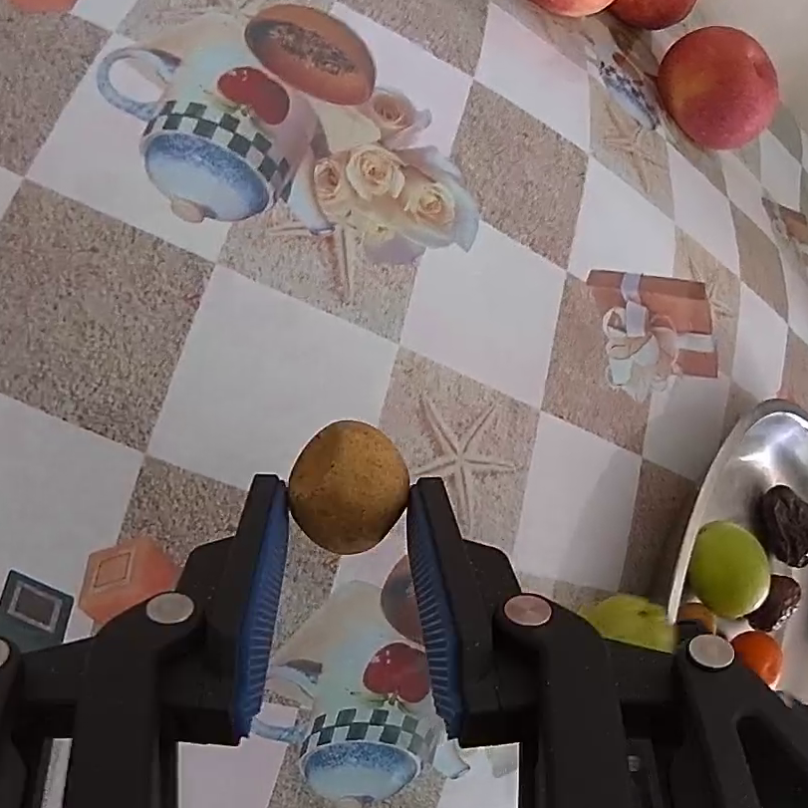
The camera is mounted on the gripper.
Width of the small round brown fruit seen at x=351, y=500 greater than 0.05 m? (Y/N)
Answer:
N
